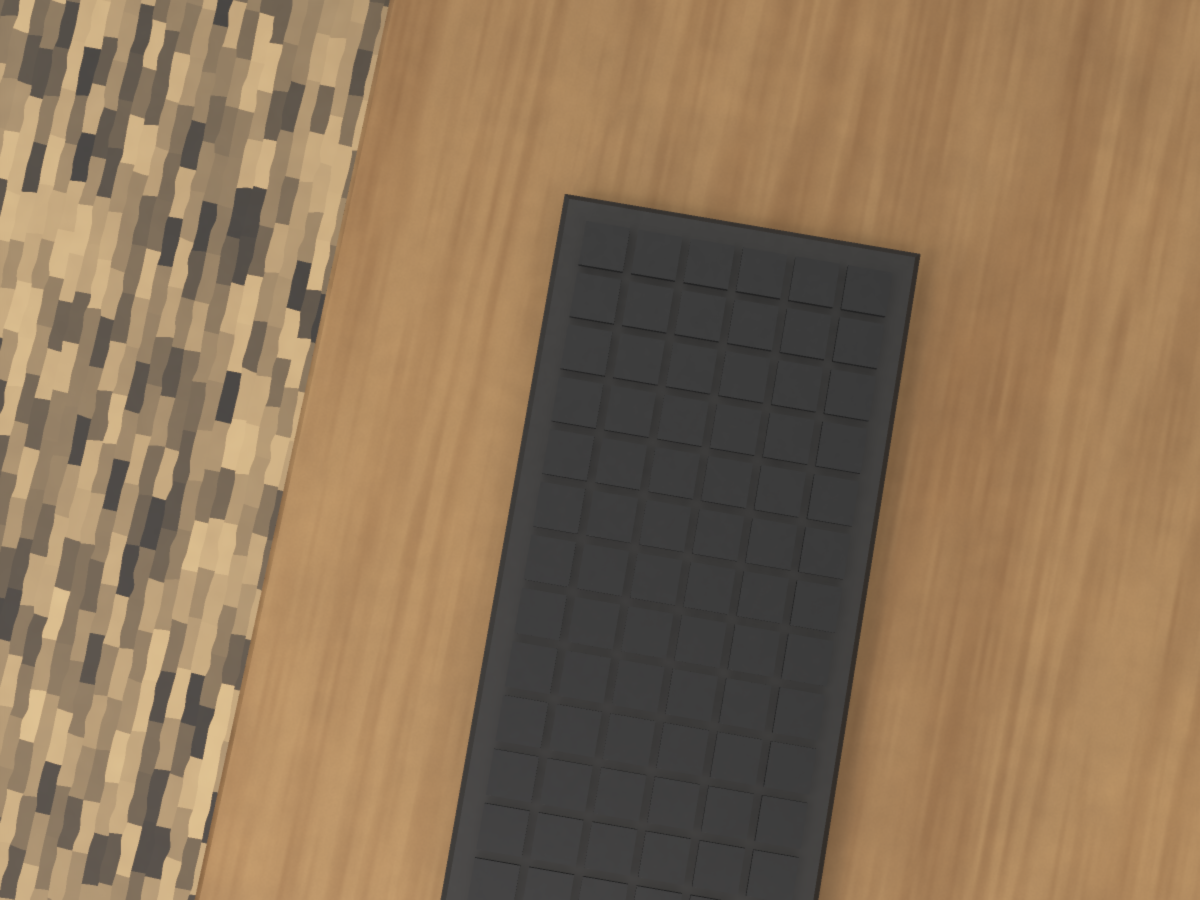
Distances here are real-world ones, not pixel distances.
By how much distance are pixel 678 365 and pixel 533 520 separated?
0.075 meters

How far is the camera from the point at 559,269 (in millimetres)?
738

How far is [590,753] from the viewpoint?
2.357 ft

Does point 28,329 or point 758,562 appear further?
point 28,329

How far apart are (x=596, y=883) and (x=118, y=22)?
1.173 m

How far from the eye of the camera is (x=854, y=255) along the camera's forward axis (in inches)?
29.09

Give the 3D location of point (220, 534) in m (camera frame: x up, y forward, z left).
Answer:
(-0.068, 1.656, 0.305)

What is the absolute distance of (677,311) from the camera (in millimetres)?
737

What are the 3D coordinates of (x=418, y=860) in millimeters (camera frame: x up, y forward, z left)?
(-146, 731, 64)

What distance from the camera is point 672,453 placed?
0.729 meters

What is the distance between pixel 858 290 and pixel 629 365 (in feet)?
0.282

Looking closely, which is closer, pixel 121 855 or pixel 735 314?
pixel 735 314

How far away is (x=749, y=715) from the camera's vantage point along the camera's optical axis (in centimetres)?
72.0

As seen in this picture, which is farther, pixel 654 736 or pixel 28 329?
pixel 28 329

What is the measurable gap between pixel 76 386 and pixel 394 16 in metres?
0.977

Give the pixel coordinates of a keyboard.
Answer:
(683, 563)

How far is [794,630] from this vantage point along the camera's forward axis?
726 millimetres

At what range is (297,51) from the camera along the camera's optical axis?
169.6 centimetres
